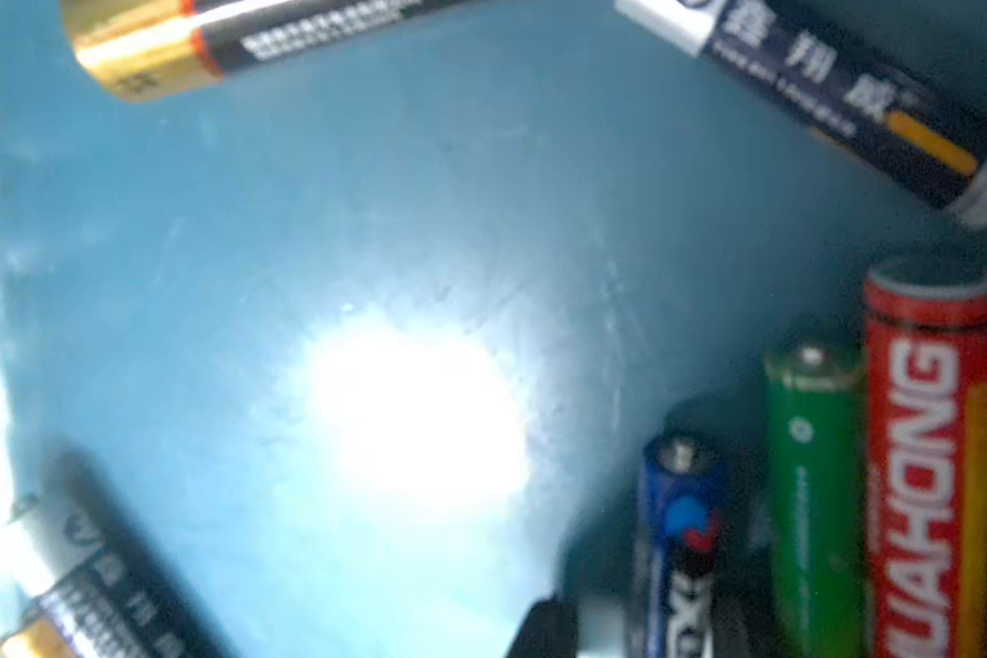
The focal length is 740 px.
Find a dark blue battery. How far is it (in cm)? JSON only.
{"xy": [668, 578], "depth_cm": 8.7}
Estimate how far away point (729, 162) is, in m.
0.08
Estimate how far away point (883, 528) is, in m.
0.08
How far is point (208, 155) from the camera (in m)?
0.09
